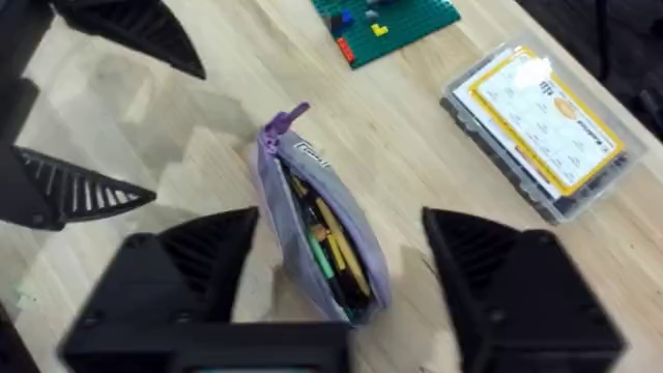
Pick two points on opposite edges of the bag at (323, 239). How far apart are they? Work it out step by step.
Physical size ≈ 20.5 cm
Endpoints: (265, 127), (365, 321)
Size in pixels = √((365 - 265)² + (321 - 127)²) = 218 px
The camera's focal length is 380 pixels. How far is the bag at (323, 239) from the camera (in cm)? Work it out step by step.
Depth = focal length · physical size / size in pixels = 380 · 20.5 / 218 = 35.7 cm
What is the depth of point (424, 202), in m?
0.432
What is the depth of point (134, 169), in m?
0.437
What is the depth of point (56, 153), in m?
0.440
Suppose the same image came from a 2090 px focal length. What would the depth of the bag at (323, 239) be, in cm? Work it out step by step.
Depth = focal length · physical size / size in pixels = 2090 · 20.5 / 218 = 196.5 cm
